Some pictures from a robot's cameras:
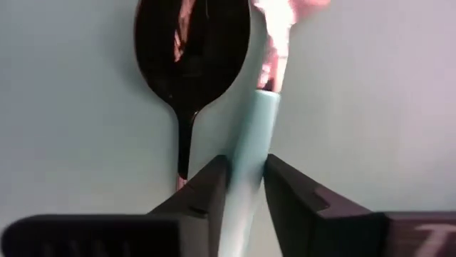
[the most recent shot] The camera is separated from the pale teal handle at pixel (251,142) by 94 mm.
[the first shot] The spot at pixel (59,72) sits 77 mm from the camera.
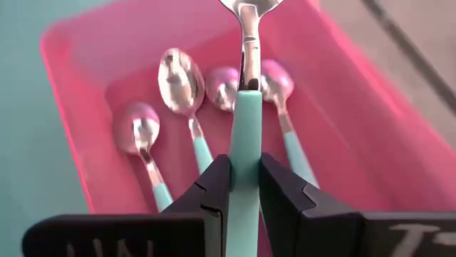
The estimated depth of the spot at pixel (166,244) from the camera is 34 mm.
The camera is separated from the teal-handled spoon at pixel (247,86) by 95 mm.
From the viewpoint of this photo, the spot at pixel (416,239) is 35 mm away.
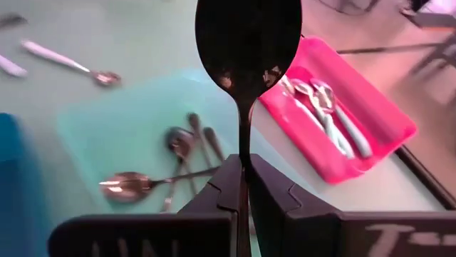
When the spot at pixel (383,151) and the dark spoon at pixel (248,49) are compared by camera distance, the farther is the spot at pixel (383,151).
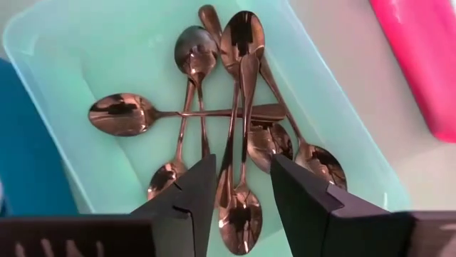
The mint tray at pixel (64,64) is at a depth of 229 mm.
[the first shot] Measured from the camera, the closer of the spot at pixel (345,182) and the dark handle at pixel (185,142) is the dark handle at pixel (185,142).
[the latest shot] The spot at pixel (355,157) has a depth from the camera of 215 mm.
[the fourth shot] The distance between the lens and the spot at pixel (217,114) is 219 mm.
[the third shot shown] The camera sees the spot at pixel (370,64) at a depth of 2308 mm.
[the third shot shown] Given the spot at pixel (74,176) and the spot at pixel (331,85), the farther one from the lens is the spot at pixel (331,85).
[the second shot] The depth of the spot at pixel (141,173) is 195 mm.
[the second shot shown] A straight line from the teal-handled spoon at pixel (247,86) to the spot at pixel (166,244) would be 72 mm long.
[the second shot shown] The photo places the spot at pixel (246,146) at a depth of 94 mm.
